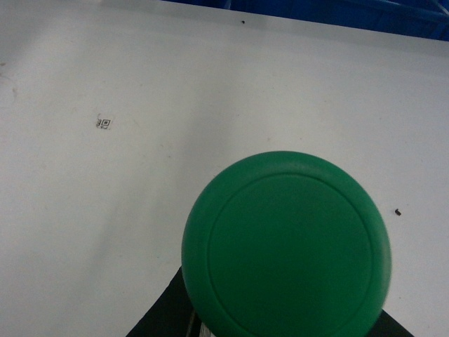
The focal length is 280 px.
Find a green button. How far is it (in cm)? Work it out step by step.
Location: (285, 248)
Endpoints: (183, 244), (388, 244)
Apparent size = 388 - 183 = 205 px
Physical size: about 4.6 cm
Distance = focal length * physical size / apparent size = 280 * 4.6 / 205 = 6.3 cm
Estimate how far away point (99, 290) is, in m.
0.209
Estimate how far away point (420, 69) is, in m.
0.360
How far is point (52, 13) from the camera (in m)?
0.372
